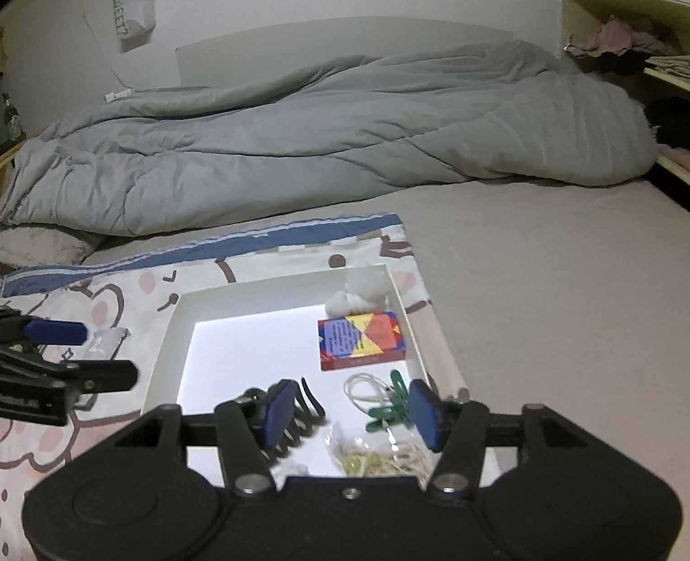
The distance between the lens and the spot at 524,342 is 36.1 cm.
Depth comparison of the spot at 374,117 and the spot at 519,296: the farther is the spot at 374,117.
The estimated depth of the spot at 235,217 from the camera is 64.1 cm.
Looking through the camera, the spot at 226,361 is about 37.3 cm away.
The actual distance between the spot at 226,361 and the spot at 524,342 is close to 35.6 cm.
